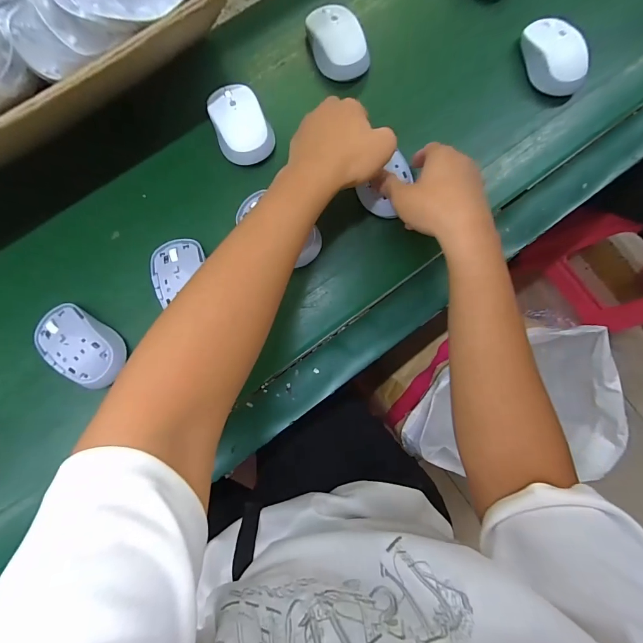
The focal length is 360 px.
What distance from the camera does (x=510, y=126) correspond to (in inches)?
17.32

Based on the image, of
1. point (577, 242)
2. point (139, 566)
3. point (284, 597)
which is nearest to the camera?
point (139, 566)

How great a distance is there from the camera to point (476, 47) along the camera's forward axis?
45.5cm

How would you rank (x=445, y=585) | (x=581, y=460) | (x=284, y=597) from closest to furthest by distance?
1. (x=445, y=585)
2. (x=284, y=597)
3. (x=581, y=460)

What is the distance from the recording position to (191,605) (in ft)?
0.606

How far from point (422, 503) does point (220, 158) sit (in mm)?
514

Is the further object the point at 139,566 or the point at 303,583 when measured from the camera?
the point at 303,583

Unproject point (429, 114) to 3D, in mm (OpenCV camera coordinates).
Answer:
(134, -258, 453)

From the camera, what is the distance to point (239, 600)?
0.281m

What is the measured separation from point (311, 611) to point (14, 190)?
0.617m

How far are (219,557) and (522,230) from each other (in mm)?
536

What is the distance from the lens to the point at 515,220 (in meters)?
0.427

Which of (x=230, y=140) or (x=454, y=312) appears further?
(x=230, y=140)

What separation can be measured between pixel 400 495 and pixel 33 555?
421 millimetres

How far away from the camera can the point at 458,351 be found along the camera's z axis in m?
0.337

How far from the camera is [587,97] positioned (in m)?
0.439

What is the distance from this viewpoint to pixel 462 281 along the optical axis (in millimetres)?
322

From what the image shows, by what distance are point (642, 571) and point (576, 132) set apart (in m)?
0.450

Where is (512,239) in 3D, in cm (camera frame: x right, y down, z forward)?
(22.1, -9.6, 42.0)

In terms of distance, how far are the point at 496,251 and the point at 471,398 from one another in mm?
132

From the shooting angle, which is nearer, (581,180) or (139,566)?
(139,566)

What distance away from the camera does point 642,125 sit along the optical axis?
0.432 m

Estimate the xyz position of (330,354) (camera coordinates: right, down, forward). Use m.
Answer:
(0.010, 0.036, 0.404)
